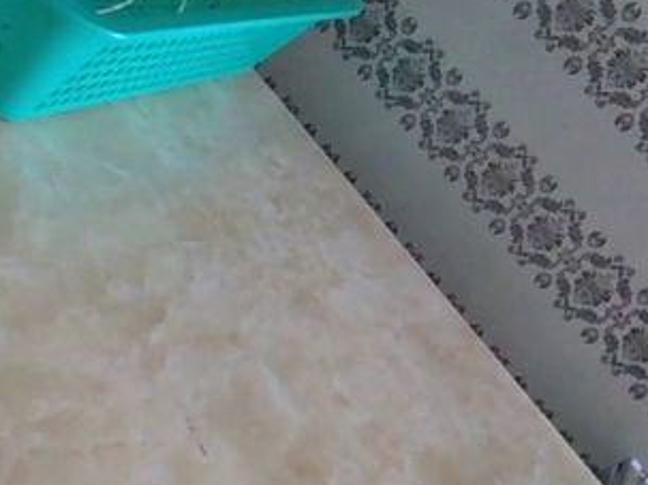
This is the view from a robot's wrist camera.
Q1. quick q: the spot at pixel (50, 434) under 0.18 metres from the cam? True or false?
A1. False.

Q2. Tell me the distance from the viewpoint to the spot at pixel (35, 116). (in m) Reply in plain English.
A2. The distance between the lens and the spot at pixel (35, 116) is 0.463 metres.

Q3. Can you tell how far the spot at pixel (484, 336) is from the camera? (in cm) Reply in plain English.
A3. The spot at pixel (484, 336) appears at a camera distance of 75.6 centimetres.

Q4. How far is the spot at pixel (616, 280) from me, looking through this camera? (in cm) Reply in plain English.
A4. In this image, the depth of the spot at pixel (616, 280) is roughly 69.5 centimetres.

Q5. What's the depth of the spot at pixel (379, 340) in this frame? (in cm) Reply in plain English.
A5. The distance from the camera to the spot at pixel (379, 340) is 57.2 centimetres.

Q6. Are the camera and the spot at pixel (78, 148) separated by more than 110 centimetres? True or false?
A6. False.

